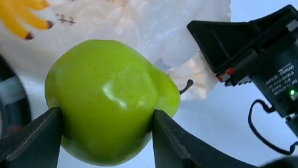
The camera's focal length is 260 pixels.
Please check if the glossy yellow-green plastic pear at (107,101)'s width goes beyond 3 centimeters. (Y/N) Y
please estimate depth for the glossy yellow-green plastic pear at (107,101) 13.2 centimeters
